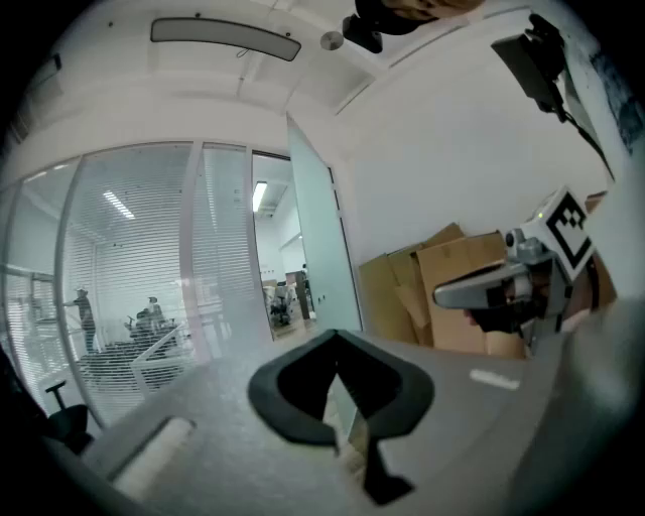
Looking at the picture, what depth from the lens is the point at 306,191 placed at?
86.7cm

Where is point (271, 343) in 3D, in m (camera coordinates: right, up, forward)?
(-0.363, -0.590, 0.904)

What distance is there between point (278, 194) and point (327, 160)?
0.78 metres

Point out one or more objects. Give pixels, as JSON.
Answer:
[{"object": "door", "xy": [323, 251]}]

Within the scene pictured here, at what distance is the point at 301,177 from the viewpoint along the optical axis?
83.0cm

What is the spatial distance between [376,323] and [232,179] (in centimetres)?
158.6

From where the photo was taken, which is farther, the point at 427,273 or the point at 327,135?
the point at 327,135

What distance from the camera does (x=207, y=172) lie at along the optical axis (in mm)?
852

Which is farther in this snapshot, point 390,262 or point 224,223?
point 390,262

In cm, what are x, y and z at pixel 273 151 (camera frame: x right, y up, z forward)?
(-47.3, 94.5, 118.3)

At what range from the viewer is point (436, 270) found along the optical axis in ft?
2.41

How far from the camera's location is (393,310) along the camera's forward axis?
41.56 inches

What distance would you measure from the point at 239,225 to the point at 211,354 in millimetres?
842

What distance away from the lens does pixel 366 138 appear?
143.2 centimetres

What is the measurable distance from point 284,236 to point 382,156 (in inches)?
48.67

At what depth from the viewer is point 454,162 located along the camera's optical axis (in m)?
0.84

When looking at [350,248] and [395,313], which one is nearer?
[395,313]

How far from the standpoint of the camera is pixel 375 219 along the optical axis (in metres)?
1.43
